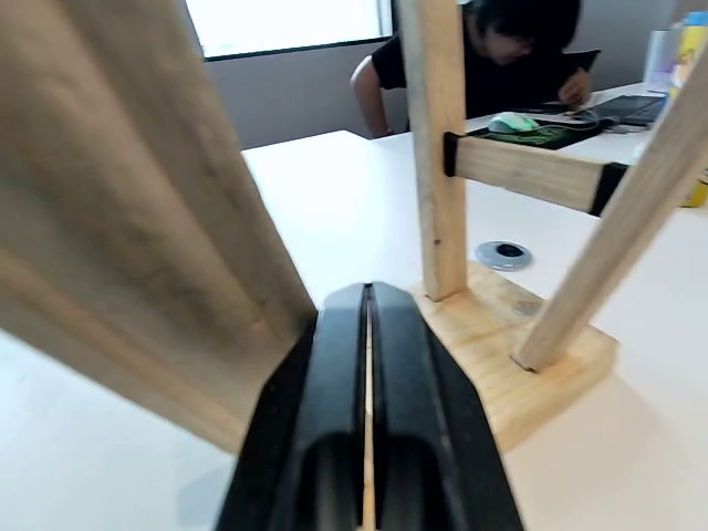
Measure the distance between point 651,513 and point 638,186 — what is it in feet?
0.532

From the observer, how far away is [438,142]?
0.188 m

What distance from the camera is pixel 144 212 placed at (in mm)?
64

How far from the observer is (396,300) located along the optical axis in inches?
3.31

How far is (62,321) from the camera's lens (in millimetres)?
67

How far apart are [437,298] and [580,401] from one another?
11.0 cm

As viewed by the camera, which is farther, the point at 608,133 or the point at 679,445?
the point at 608,133

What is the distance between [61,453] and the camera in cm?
21.7

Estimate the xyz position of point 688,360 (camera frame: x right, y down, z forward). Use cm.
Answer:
(23.0, 5.4, 23.1)

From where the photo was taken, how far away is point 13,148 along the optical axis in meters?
0.051

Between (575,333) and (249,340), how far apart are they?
0.507 feet

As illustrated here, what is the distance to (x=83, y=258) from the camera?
2.50 inches

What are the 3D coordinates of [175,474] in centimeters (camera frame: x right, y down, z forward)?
(-11.0, 11.5, 20.1)

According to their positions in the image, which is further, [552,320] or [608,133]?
[608,133]

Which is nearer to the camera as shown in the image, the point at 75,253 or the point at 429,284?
the point at 75,253

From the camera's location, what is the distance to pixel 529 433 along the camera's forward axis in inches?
7.73

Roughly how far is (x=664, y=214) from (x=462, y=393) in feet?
0.351
